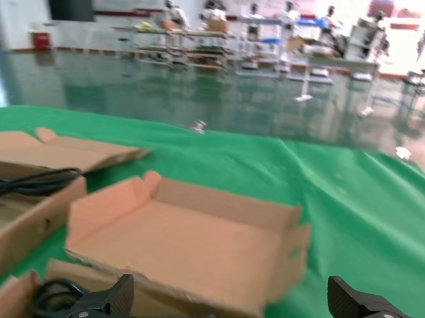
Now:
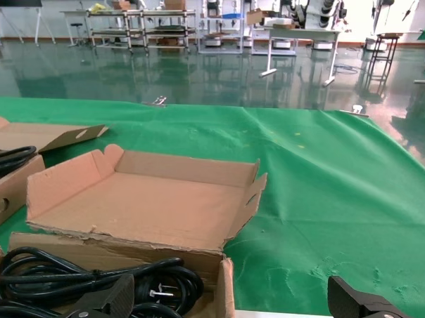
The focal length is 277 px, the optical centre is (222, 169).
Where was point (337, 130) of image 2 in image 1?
[381, 176]
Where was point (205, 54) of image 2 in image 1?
[240, 75]
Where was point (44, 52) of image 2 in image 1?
[91, 63]
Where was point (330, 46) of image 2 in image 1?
[369, 77]
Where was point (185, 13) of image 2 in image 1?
[225, 35]
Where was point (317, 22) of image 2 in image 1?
[358, 53]
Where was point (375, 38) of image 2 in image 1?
[418, 72]
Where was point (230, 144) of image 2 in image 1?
[268, 181]
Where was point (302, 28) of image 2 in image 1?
[342, 58]
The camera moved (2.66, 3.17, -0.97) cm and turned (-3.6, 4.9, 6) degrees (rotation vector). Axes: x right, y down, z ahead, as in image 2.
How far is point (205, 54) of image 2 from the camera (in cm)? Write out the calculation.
Same point in image 1: (240, 75)
Lens distortion: small
Corrected for the turn = (240, 75) rotated by (3.6, -4.9, -6) degrees = (205, 55)
Shift in y = 55 − 54 = 1 px, too small to triangulate
Depth ≈ 434.9 cm
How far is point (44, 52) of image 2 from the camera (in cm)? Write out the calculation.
Same point in image 1: (91, 63)
Lens distortion: small
Corrected for the turn = (91, 63) rotated by (3.6, -4.9, -6) degrees = (44, 54)
Shift in y = 54 − 52 = 2 px, too small to triangulate
Depth ≈ 447.2 cm
